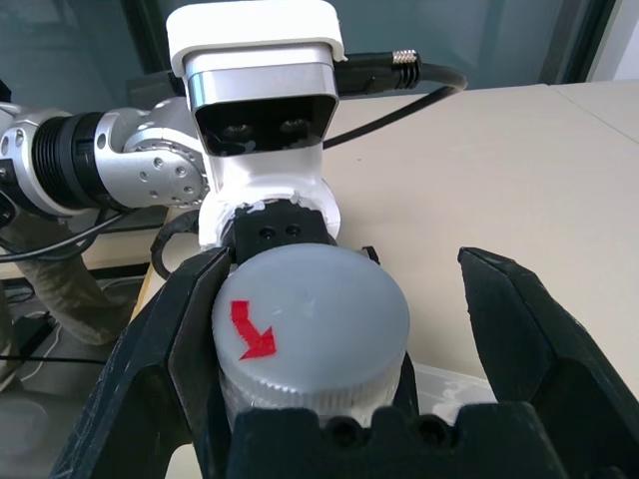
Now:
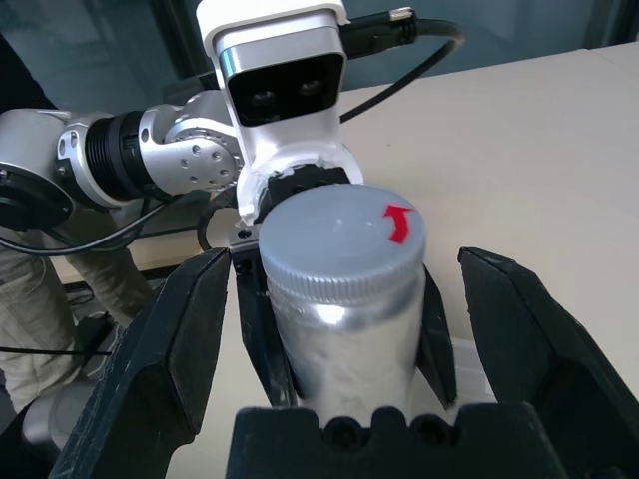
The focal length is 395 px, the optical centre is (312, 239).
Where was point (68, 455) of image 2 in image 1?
on the gripper
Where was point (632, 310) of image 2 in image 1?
hidden
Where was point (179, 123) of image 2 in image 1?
[142, 131]
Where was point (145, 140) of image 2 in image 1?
[101, 146]
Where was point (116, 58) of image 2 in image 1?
[77, 42]
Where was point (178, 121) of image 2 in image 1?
[141, 128]
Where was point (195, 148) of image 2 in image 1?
[157, 160]
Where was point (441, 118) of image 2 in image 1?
[411, 139]
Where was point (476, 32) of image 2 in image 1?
[446, 55]
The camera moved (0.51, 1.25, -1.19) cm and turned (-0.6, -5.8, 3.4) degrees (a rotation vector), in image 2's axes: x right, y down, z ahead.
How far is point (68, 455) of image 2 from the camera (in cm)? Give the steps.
In image 1: it moves with the camera, so can't triangulate
Depth ≈ 6.1 cm
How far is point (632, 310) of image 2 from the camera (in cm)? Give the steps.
In image 1: hidden, so can't triangulate
Depth ≈ 27.2 cm
